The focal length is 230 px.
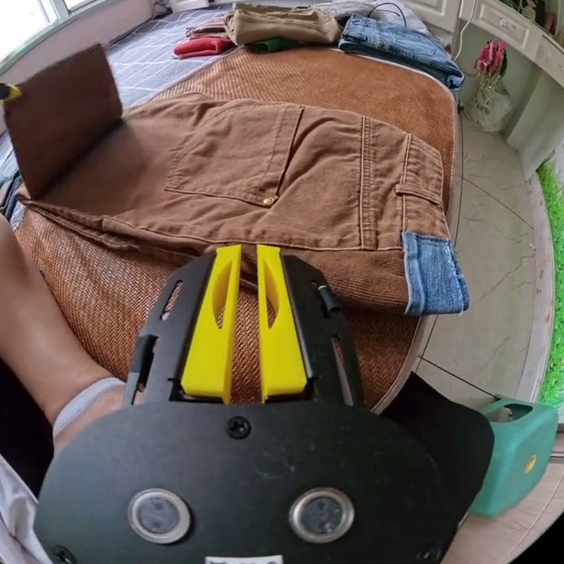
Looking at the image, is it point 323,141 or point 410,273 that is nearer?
point 410,273

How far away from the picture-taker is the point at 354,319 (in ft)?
0.79

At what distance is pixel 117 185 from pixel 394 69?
855mm

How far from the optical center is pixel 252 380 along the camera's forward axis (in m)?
0.22

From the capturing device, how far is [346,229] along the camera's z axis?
24.8cm

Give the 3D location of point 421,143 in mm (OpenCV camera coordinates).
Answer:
(229, -208, 286)

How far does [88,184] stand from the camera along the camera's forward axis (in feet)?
1.07

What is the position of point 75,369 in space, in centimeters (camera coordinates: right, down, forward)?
(-22.9, 11.1, 18.5)

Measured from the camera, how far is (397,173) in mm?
272

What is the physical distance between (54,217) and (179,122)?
0.33 metres

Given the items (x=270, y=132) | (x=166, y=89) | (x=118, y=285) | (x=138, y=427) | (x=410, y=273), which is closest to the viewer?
(x=138, y=427)

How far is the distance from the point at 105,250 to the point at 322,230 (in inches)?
12.22

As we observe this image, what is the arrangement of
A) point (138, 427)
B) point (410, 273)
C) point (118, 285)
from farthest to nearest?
point (118, 285)
point (410, 273)
point (138, 427)

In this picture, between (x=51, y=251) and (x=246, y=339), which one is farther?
(x=51, y=251)

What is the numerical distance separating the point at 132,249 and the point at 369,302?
0.30 m

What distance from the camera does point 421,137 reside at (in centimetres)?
36.5

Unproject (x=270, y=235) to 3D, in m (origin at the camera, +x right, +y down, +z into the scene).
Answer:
(-0.011, -0.051, 0.244)

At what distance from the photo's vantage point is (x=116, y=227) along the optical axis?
270mm

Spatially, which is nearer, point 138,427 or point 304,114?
point 138,427

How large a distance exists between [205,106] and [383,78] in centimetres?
52.6

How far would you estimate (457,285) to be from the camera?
18.9 cm

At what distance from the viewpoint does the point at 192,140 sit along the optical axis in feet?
1.14

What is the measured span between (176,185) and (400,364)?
0.38 m
